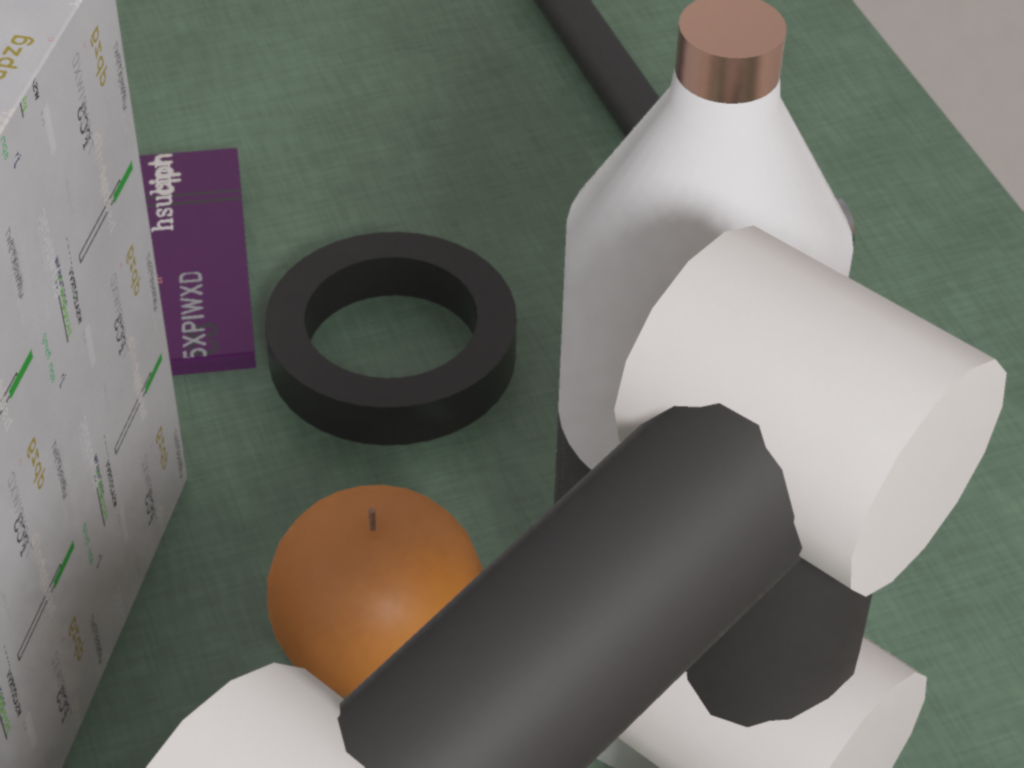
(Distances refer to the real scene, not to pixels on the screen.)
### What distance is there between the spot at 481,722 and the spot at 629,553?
5.3cm.

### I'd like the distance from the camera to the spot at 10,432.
66.1cm.

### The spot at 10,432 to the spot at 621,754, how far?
25.7cm.

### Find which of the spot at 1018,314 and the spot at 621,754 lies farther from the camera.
The spot at 1018,314.

